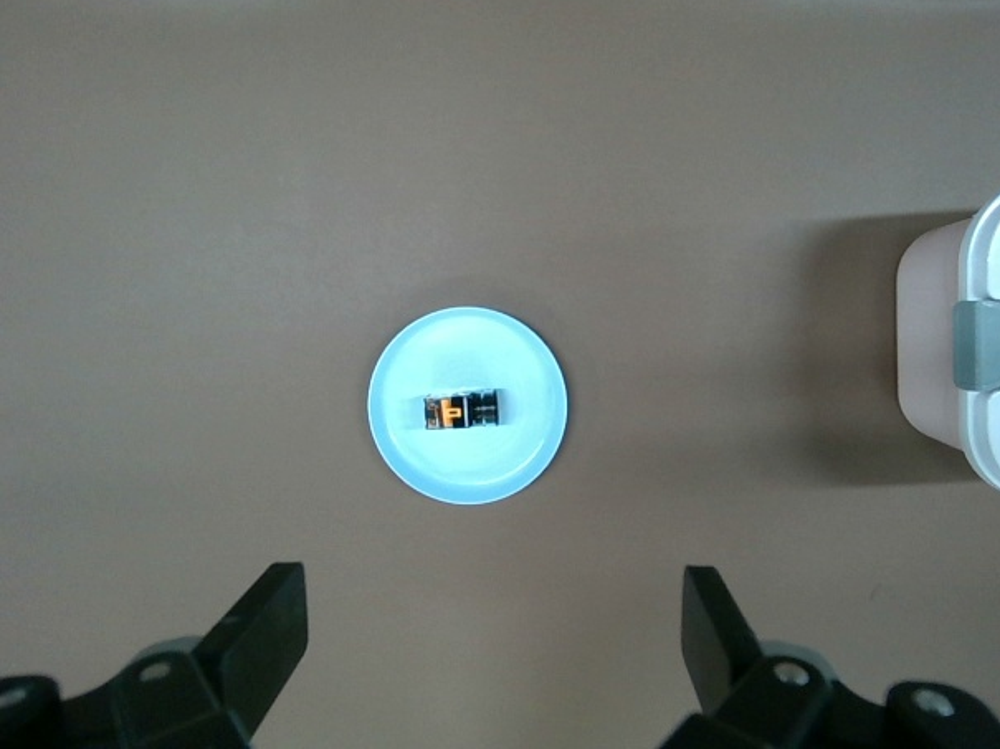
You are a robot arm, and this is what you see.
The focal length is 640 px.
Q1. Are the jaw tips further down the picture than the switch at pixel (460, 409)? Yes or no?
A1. Yes.

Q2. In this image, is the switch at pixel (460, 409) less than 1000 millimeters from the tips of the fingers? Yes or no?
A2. Yes.

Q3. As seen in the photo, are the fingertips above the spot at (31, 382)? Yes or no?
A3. No.

